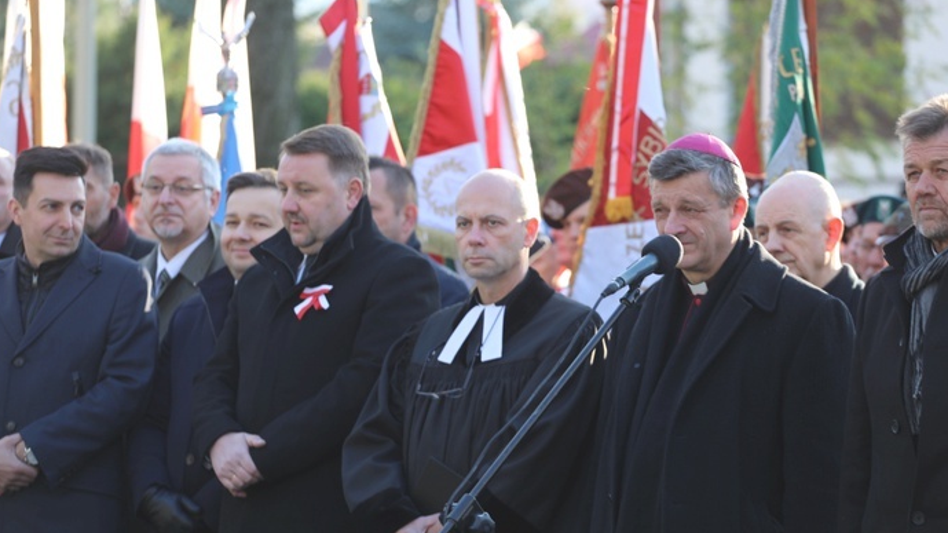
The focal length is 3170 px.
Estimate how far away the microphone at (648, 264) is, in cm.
896.1
